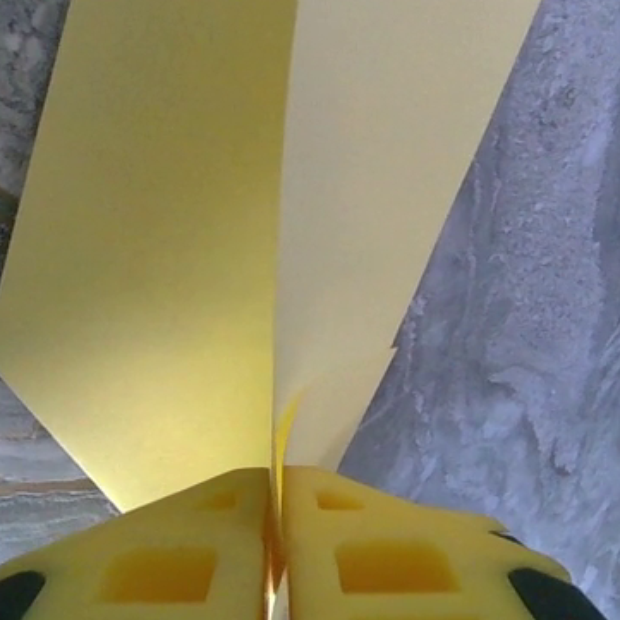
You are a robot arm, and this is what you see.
### Tell me the up/down offset of the paper at (299,16) relative to the end effector's line of sight in the wrist image. (in meters)
Relative to where the jaws point in the wrist view, the paper at (299,16) is 0.059 meters up.

### What left-right shift would put the TCP in line with the paper at (299,16)? (in meters)
The lateral offset of the paper at (299,16) from the gripper fingertips is 0.004 meters right.

### Determine the axial distance between the fingertips and the paper at (299,16). (in meters)
The fingertips would come level with the paper at (299,16) after a forward move of 0.042 meters.

